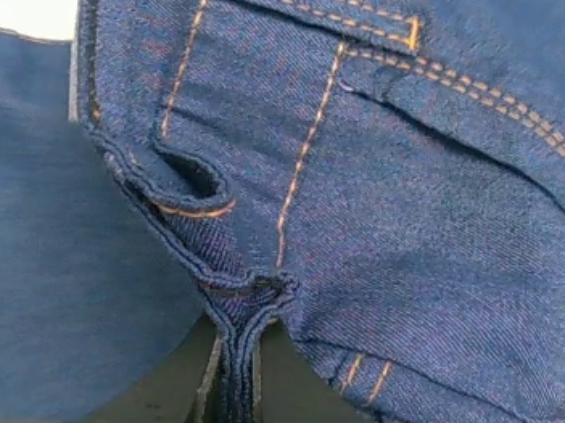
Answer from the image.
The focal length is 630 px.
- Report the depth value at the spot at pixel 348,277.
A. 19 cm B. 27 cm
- A
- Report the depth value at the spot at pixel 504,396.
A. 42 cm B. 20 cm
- B
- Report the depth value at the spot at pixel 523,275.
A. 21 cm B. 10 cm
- A
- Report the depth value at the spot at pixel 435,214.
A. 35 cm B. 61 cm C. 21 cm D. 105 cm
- C
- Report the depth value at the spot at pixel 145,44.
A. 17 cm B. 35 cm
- A
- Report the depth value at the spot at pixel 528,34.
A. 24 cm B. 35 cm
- A
